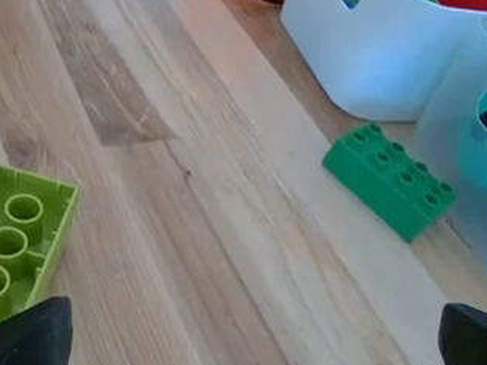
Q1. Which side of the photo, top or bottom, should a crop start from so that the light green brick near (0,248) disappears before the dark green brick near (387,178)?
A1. Bottom.

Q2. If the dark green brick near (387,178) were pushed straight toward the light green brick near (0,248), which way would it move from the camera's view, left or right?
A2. Left.

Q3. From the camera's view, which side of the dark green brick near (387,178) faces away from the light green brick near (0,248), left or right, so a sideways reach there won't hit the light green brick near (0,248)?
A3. Right.

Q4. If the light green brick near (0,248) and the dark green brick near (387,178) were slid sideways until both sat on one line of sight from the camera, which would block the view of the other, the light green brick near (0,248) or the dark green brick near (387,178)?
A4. The light green brick.

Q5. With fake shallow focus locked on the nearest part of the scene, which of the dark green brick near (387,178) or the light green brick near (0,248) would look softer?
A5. The dark green brick.

